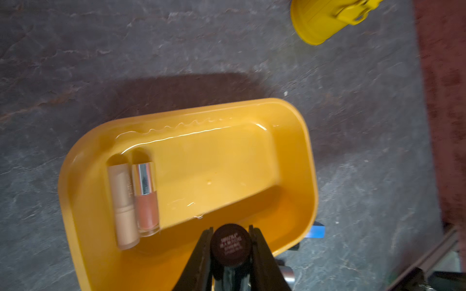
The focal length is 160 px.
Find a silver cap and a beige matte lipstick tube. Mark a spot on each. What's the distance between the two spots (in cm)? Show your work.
Silver cap: at (144, 177), depth ≈ 17.8 cm
Beige matte lipstick tube: at (123, 204), depth ≈ 17.2 cm
Gap across the image ≈ 3.1 cm
Depth gap = 17.8 − 17.2 = 0.6 cm
Straight-line distance = √(gap across the image² + depth gap²) = √(3.1² + 0.6²) = 3.2 cm
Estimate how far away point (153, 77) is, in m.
0.204
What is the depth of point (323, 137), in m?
0.305
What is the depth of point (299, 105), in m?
0.286
